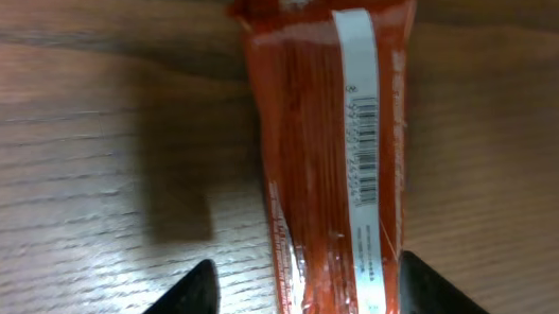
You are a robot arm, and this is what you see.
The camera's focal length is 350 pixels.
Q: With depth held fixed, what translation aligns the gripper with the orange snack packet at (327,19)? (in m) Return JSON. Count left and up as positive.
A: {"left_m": -0.007, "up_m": 0.067}
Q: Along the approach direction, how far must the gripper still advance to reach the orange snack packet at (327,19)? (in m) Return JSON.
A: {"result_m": 0.025}
